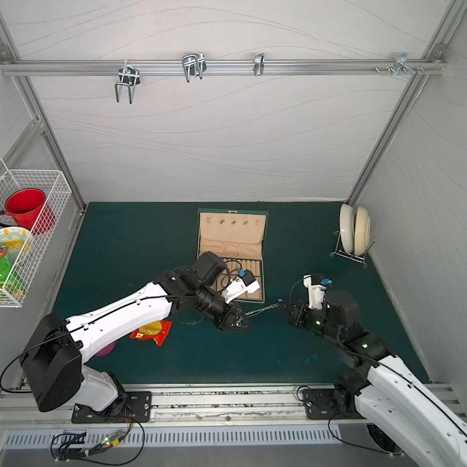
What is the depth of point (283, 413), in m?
0.745
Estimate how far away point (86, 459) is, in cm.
67.3
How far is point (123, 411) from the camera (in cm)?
73.9
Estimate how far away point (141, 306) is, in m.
0.513
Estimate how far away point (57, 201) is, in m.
0.749
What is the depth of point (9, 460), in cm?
69.6
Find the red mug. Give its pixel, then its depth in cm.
(26, 208), 67.1 cm
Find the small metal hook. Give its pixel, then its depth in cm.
(259, 64), 80.4 cm
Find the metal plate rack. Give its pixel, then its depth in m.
(339, 251), 1.043 m
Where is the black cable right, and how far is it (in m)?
(341, 429), 0.723 m
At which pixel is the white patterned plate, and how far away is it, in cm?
(16, 240), 68.4 cm
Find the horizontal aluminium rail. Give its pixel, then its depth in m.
(188, 67), 0.777 m
